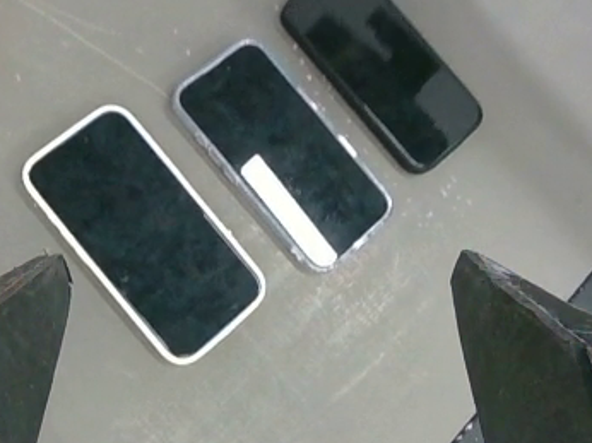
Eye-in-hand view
The gripper must shift which way to line up with the phone case at pixel [300, 247], left or right?
Right!
Tell me whether the jaws would still fall short of the phone case at pixel [300, 247] once pushed 90 mm along their axis. True or false?
True.
